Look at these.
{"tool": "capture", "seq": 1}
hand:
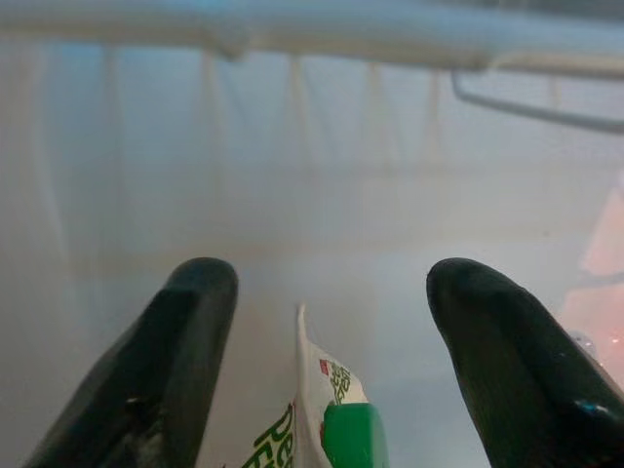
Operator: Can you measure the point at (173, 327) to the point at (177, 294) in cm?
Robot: It comes to 0.8 cm.
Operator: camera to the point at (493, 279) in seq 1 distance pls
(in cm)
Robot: 8.4 cm, roughly.
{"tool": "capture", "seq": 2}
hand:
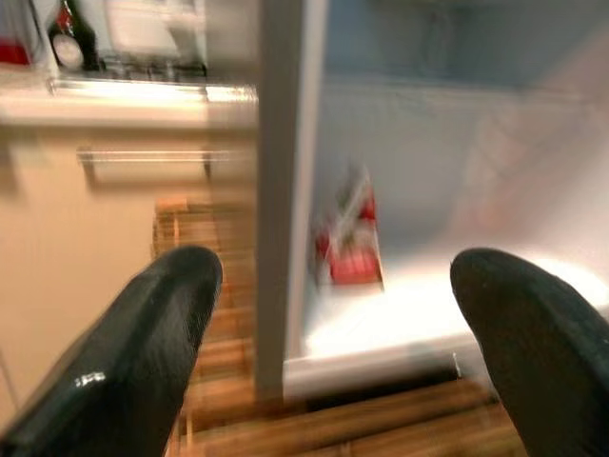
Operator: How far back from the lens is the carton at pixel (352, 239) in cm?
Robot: Roughly 38.6 cm.
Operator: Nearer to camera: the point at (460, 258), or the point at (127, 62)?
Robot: The point at (460, 258) is nearer the lens.
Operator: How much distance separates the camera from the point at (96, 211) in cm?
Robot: 66.8 cm.
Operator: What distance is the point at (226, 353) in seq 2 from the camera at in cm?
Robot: Its depth is about 36.3 cm.
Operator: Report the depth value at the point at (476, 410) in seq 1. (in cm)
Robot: The depth is 7.8 cm.
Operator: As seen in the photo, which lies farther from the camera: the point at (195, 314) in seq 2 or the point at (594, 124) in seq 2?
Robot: The point at (594, 124) in seq 2 is further away.
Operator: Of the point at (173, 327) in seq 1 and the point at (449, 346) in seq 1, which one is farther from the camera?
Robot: The farther one is the point at (449, 346) in seq 1.
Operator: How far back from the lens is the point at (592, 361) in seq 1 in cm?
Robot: Approximately 6.3 cm.
